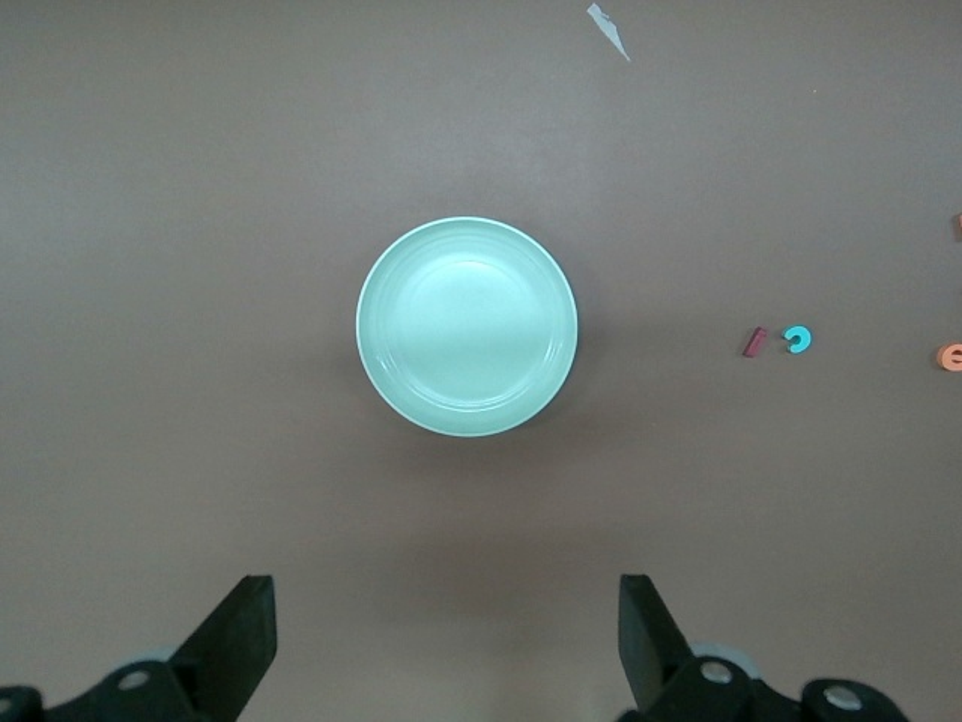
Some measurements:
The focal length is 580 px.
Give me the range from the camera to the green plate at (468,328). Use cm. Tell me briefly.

The camera is separated from the green plate at (468,328) by 54.0 cm.

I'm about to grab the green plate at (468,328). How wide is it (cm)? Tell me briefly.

Measured across, the green plate at (468,328) comes to 19.8 cm.

